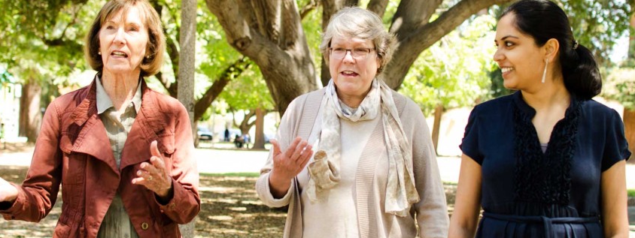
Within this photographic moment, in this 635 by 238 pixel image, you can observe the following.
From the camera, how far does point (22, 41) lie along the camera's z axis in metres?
23.9

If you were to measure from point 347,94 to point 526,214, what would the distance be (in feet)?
3.45

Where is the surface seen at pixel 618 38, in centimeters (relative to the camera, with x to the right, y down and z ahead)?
(581, -156, 1620)

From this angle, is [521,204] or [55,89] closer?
[521,204]

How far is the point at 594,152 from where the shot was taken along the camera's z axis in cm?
277

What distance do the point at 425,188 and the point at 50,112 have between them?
1.58 m

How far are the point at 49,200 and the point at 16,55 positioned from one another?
23162 millimetres

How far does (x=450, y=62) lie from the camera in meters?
29.5

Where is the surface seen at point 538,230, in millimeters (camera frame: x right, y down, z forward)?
(728, 369, 2762)

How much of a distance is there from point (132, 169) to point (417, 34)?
9006mm

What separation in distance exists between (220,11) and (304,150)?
690cm

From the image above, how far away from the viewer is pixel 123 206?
305 cm

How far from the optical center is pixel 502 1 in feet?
38.7

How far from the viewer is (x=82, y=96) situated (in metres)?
3.17

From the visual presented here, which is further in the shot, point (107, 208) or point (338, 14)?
point (338, 14)

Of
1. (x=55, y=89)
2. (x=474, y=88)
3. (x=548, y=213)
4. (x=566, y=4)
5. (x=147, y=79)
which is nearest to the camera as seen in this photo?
(x=548, y=213)

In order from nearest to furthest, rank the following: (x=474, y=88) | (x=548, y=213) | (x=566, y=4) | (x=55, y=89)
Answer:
(x=548, y=213) → (x=566, y=4) → (x=474, y=88) → (x=55, y=89)

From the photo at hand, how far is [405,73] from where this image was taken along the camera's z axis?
1189cm

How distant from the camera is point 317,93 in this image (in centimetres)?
371

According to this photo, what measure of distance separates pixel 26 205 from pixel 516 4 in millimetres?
1852

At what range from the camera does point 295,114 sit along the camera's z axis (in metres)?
3.67

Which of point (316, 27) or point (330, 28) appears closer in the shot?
point (330, 28)

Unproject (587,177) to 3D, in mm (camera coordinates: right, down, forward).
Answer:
(879, 191, 2732)
